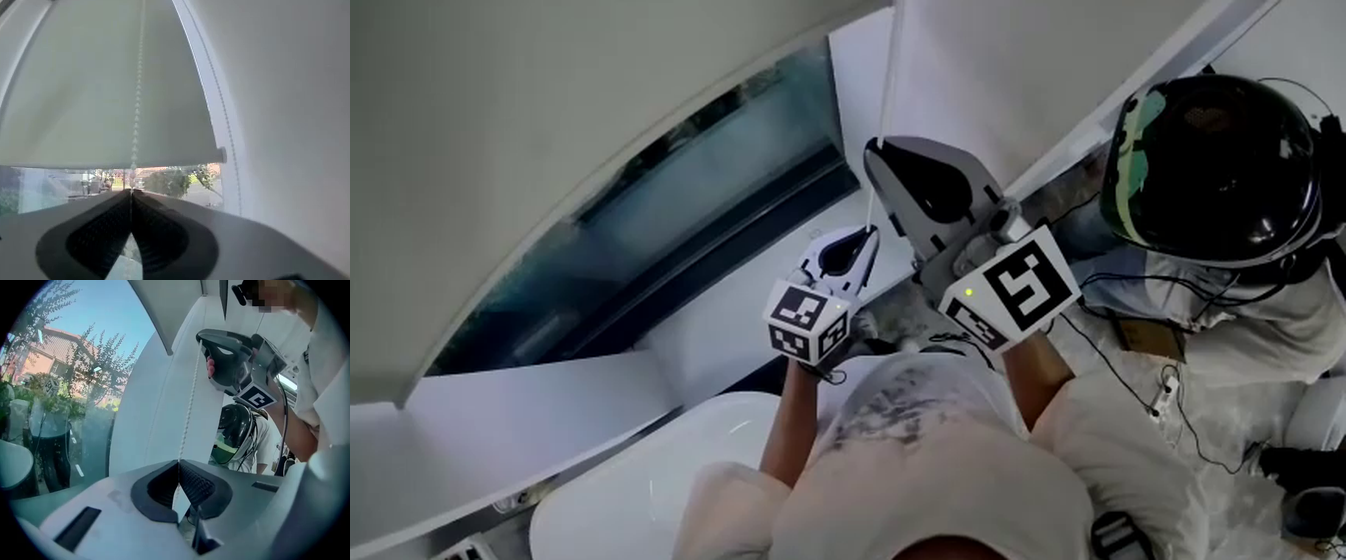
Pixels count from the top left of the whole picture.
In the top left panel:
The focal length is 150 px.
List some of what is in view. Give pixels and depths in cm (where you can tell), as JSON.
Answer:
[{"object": "chain", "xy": [136, 110]}, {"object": "blind", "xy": [95, 81], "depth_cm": 26.7}]

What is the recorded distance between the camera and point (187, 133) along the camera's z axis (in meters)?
0.22

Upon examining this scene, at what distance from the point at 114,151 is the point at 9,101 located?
0.54m

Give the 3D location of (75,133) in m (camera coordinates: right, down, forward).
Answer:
(-0.190, -0.006, 0.243)

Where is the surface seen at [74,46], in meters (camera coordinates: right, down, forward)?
(-0.291, -0.279, 0.317)

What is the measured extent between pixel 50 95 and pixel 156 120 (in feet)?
1.01

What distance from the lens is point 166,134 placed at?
22.1 centimetres

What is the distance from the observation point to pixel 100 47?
0.968 feet

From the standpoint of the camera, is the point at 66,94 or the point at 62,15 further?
the point at 62,15

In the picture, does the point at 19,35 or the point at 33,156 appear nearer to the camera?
the point at 33,156

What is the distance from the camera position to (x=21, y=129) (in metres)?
0.27

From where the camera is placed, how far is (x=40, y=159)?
24.1cm

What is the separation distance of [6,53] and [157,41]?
2.417 feet

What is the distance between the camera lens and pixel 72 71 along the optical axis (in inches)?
11.49

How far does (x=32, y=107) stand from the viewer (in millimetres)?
288

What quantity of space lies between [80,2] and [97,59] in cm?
49.0

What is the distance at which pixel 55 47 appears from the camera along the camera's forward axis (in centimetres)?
33.8
